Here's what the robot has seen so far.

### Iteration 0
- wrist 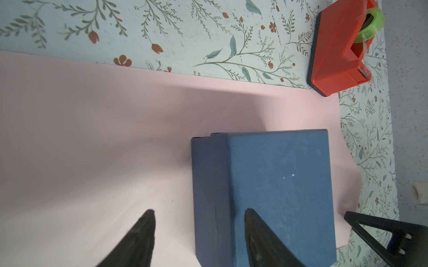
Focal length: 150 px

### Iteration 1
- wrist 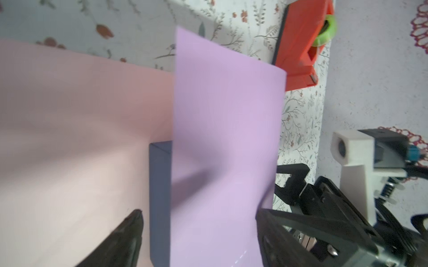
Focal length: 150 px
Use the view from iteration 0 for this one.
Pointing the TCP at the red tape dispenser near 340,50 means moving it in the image up.
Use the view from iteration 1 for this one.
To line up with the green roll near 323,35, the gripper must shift right.
